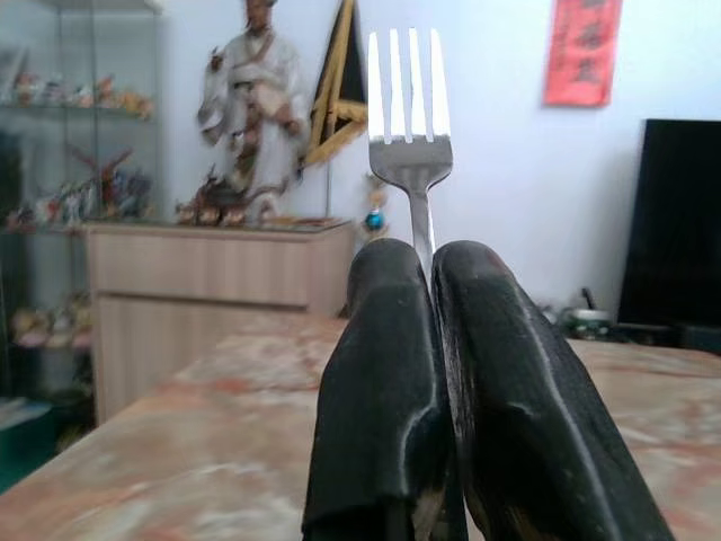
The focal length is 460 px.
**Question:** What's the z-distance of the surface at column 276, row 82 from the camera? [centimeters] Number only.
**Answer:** 131.4

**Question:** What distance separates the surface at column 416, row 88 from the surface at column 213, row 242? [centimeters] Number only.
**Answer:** 97.1

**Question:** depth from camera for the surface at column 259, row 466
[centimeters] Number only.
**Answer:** 42.1

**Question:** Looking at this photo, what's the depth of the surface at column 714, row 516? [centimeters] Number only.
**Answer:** 38.1

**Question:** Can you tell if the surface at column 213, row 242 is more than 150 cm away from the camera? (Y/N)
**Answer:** N

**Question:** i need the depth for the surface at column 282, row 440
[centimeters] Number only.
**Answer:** 47.0

